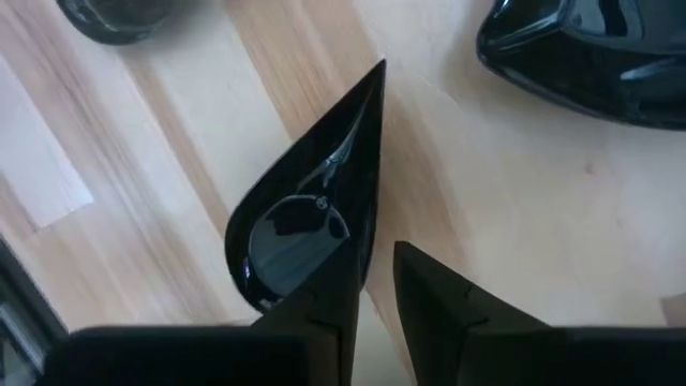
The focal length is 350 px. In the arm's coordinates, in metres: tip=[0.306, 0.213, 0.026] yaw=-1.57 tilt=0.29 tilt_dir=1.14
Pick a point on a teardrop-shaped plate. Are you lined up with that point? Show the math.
Teardrop-shaped plate: pixel (311, 209)
Where the gripper would land: (385, 232)
Error right in the picture ≈ -0.020 m
Error up in the picture ≈ 0.013 m
Picture right, in the arm's axes = (cos(yaw), sin(yaw)) = (cos(-1.57), sin(-1.57)) = (0.001, -1.000)
Picture up, in the arm's axes = (-sin(yaw), cos(yaw)) = (1.000, 0.001)
Move = error right × picture right + error up × picture up = -0.020 × (0.001, -1.000) + 0.013 × (1.000, 0.001) = (0.013, 0.020) m
New position = tip + move = (0.306, 0.213) + (0.013, 0.020) = (0.319, 0.233) m
Distance to move = √(0.013² + 0.020²) = 0.024 m
Lined up (within 0.02 m)? 0.024 ≥ 0.02, so no
